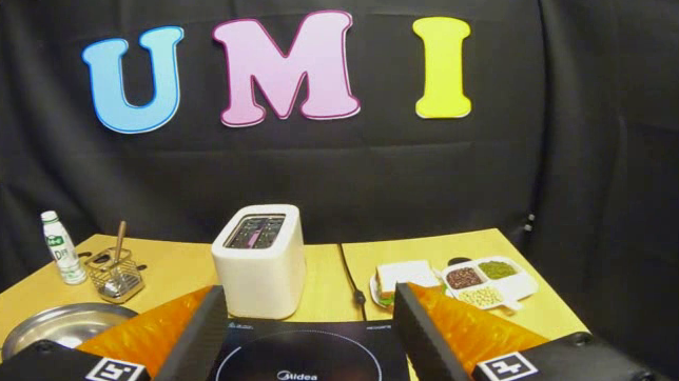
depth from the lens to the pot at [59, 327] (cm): 35
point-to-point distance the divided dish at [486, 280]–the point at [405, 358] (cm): 26
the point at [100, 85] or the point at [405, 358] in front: point at [405, 358]
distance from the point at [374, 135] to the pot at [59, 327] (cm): 82
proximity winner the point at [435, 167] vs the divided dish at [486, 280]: divided dish at [486, 280]
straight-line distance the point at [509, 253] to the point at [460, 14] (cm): 67
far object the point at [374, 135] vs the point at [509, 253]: point at [374, 135]
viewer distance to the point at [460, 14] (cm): 73
